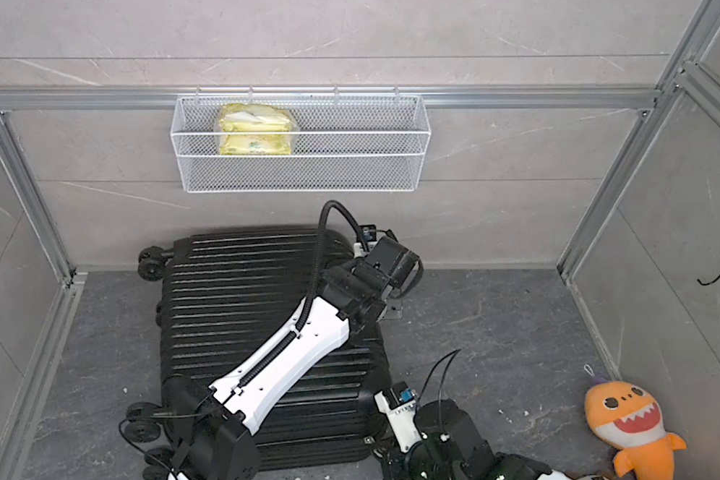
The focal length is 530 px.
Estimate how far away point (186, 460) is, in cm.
62.9
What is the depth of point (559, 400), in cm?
101.8
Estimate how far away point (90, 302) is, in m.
1.18
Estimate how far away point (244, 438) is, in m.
0.56
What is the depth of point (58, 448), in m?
0.95
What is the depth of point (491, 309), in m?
1.16
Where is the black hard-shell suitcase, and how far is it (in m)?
(332, 415), 0.784 m
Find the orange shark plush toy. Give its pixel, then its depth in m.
(625, 417), 0.901 m
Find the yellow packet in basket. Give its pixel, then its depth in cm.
(244, 130), 89.0 cm
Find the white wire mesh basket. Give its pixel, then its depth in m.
(337, 142), 0.914 m
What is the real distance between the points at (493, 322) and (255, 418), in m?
0.74
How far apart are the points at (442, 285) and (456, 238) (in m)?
0.11
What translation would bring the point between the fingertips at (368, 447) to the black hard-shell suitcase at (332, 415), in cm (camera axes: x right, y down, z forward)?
-6.2, -6.3, -5.6
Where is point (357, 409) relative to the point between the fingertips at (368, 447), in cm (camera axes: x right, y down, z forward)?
-2.4, -7.1, -5.4
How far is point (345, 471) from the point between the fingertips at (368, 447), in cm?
10.8
